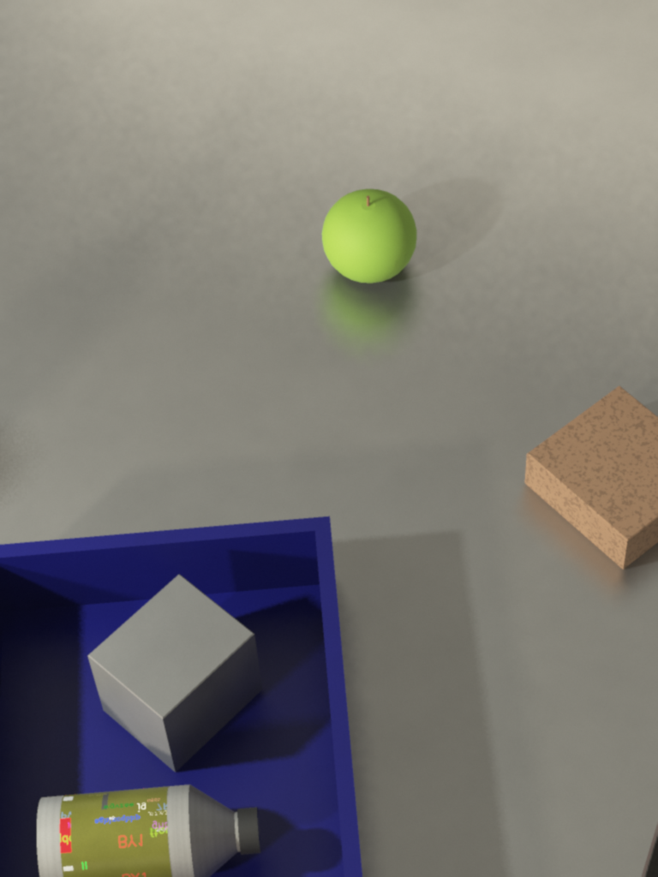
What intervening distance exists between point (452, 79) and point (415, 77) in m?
0.04

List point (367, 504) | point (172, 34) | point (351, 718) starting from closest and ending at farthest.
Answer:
point (351, 718)
point (367, 504)
point (172, 34)

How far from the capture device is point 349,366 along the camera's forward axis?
153.2cm

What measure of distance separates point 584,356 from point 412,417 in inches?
6.01

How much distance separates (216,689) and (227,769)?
6.4 cm

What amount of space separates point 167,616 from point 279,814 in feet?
0.52

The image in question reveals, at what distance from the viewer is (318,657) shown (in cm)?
136.6

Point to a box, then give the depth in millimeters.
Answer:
(176, 671), 1274 millimeters

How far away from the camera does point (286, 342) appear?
1550 millimetres

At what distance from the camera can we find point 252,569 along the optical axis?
4.528 feet

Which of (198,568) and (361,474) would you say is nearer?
(198,568)

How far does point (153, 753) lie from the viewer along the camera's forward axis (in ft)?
4.34

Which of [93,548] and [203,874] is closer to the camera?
[203,874]

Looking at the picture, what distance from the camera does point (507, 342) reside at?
1.54 m

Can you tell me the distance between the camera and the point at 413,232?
5.089 feet

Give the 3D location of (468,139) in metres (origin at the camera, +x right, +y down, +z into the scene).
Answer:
(0.125, -0.268, 1.683)

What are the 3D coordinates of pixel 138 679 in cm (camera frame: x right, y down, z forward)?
(-12.9, 16.3, 127.1)

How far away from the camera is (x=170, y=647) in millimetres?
1285
